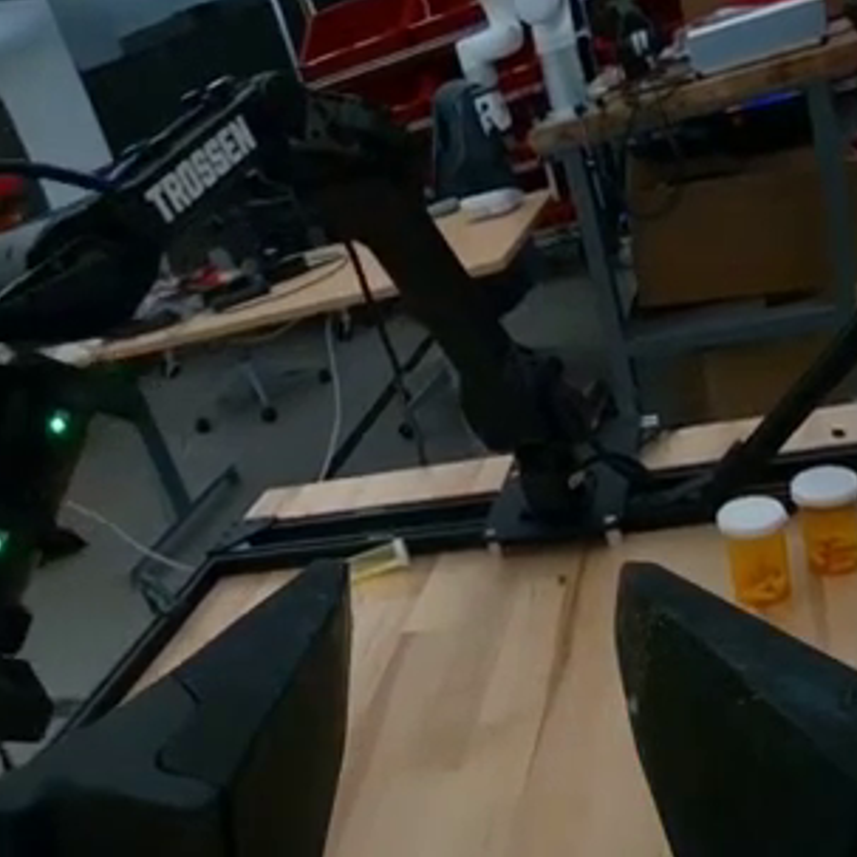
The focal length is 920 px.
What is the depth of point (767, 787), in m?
0.072
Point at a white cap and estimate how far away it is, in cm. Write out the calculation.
Pixel: (750, 516)
Endpoints: (716, 522), (783, 511)
Size in pixels = sqrt((783 - 716)^2 + (522 - 511)^2) = 68 px
Real size ≈ 4.7 cm
Distance = focal length * real size / size in pixels = 920 * 4.7 / 68 = 63.6 cm
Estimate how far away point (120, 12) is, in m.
4.857
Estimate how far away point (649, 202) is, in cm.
235.7
